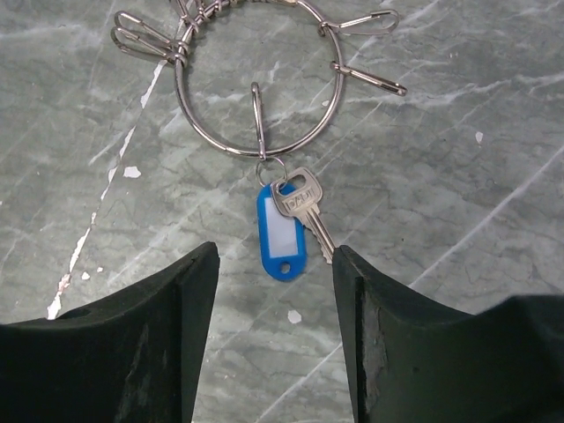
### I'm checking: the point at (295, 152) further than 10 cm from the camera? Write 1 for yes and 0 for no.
1

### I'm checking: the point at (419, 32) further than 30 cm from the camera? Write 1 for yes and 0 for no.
0

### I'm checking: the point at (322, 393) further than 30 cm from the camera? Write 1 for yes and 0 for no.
0

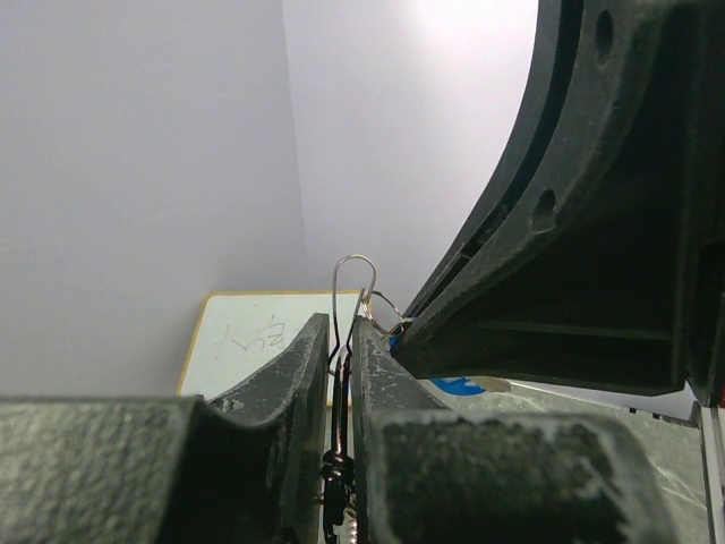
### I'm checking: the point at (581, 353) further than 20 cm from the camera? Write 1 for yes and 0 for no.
0

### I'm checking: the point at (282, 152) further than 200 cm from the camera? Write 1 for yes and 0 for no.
0

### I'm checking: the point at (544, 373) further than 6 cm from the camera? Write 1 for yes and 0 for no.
1

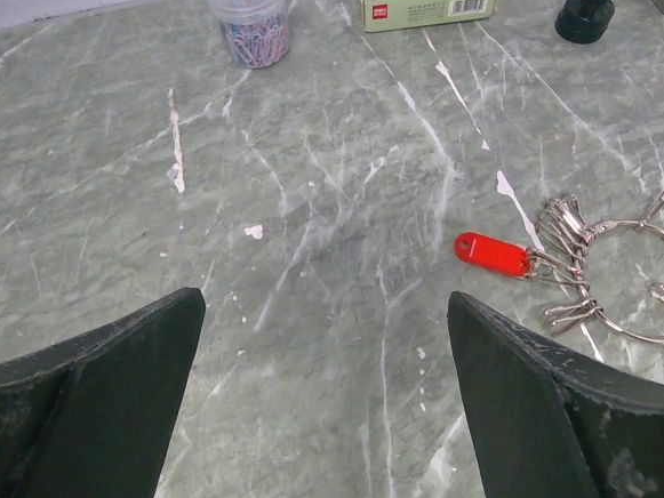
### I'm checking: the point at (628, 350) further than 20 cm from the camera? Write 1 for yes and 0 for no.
1

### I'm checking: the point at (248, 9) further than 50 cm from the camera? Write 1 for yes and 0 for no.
0

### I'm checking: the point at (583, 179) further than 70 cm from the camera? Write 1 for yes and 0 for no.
0

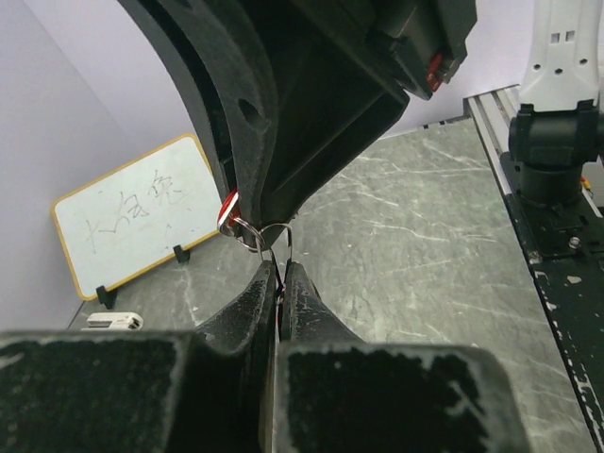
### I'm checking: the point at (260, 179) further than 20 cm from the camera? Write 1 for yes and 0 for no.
0

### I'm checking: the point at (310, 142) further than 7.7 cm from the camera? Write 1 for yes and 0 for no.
1

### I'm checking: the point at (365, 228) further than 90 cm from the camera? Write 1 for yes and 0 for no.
0

